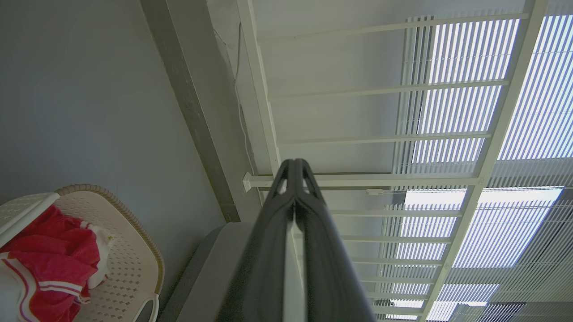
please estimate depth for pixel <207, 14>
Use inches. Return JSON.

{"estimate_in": 30}

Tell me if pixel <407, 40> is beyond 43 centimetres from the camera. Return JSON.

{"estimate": true}

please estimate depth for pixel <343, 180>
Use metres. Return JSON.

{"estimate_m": 0.95}

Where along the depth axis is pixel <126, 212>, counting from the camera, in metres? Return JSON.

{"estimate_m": 0.35}

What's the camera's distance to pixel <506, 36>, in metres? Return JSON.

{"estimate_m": 0.66}

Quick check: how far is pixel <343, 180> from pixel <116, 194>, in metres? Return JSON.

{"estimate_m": 0.78}

